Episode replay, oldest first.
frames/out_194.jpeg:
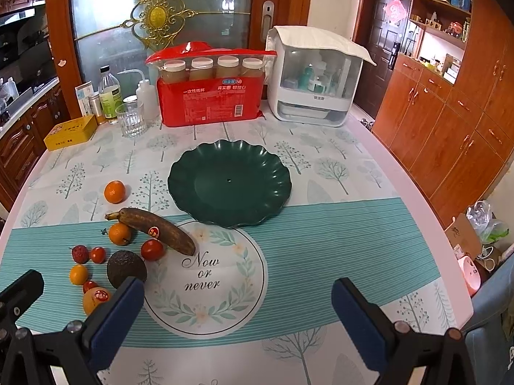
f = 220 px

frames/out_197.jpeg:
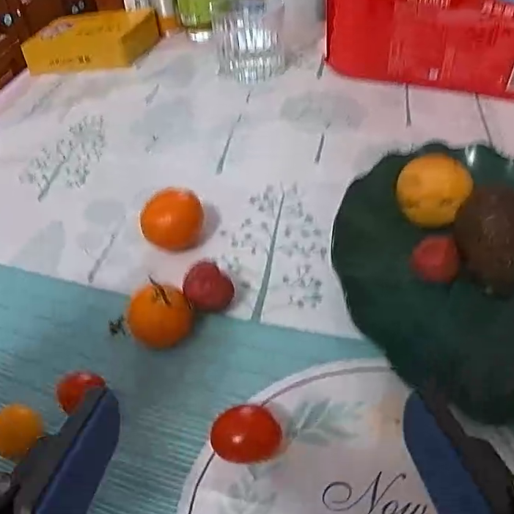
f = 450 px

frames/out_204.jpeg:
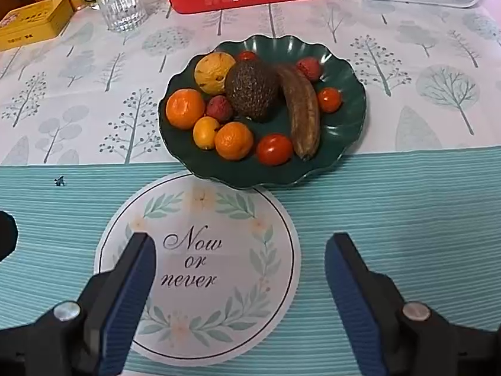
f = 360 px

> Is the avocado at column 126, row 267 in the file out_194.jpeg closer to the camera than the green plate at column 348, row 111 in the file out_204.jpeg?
Yes.
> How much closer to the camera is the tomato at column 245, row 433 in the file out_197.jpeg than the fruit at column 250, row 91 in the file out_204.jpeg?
16.6 cm.
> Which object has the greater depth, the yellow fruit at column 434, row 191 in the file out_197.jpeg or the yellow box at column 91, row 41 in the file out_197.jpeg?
The yellow box.
